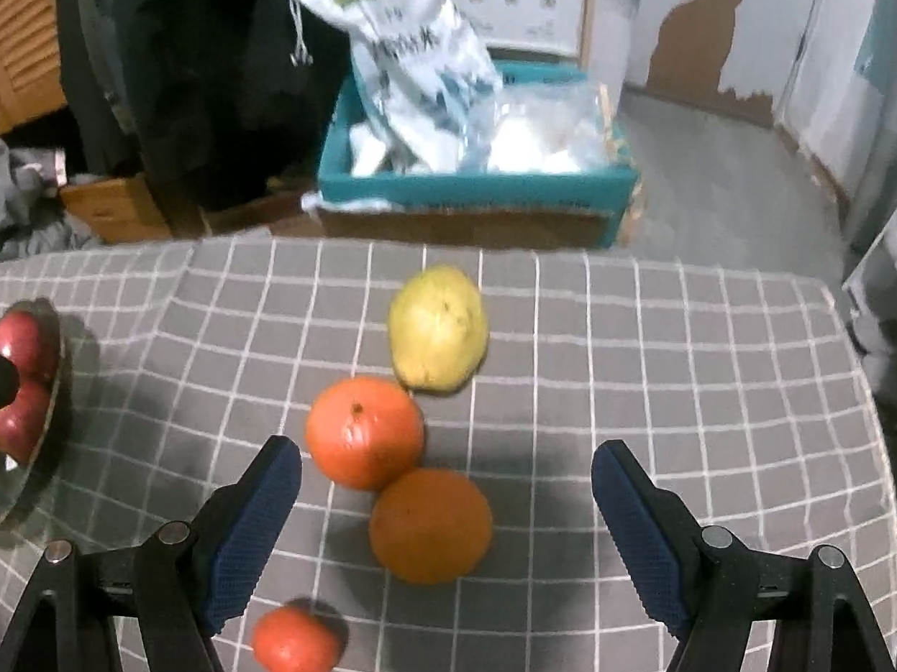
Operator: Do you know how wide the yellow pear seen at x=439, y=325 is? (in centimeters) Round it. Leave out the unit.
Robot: 6
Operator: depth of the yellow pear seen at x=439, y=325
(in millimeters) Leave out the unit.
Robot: 246
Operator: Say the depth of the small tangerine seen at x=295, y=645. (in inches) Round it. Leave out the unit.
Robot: 6
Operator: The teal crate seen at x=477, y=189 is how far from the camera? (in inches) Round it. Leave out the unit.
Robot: 17
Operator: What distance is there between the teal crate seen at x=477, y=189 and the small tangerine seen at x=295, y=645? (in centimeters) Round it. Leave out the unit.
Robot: 42
